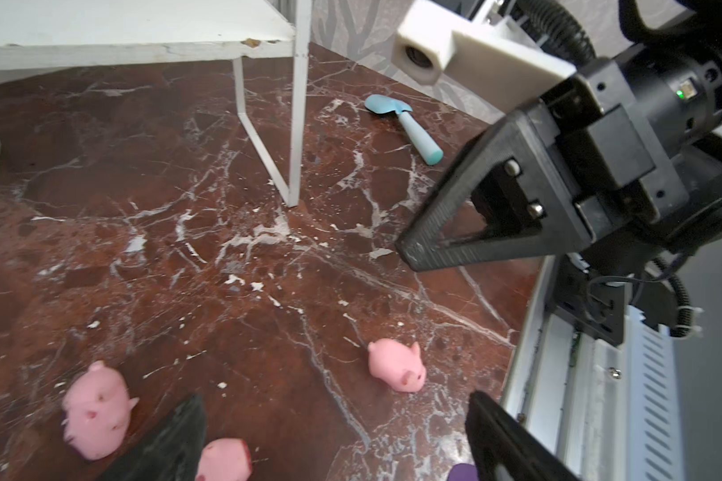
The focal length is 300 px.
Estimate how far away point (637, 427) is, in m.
0.245
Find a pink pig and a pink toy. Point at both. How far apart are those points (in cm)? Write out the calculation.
Pink pig: pixel (225, 467), depth ≈ 17.2 cm
Pink toy: pixel (98, 403), depth ≈ 17.8 cm
Gap in the image plane ≈ 8.4 cm
Depth gap = 17.8 − 17.2 = 0.6 cm
Total distance = √(gap in the image plane² + depth gap²) = √(8.4² + 0.6²) = 8.4 cm
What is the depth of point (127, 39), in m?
0.184
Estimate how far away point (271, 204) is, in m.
0.347
